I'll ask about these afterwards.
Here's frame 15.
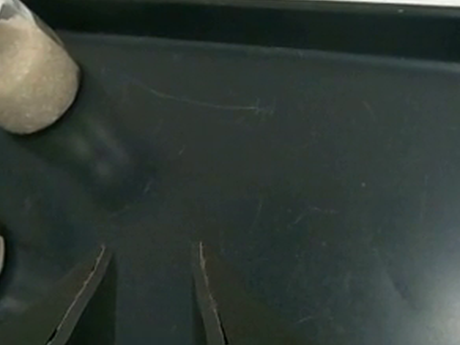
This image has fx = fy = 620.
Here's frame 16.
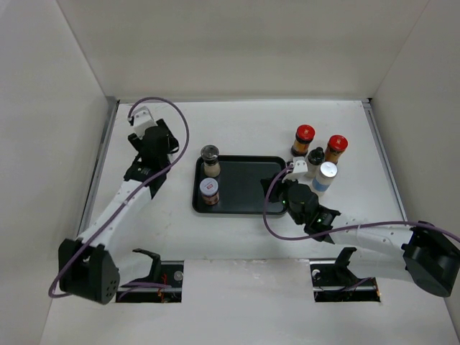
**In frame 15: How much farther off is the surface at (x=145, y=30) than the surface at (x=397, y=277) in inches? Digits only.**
3.6

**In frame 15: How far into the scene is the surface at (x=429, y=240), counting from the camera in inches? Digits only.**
10.6

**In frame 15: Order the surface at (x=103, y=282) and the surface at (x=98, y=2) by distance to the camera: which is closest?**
surface at (x=103, y=282)

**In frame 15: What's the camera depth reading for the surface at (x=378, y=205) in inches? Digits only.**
11.1

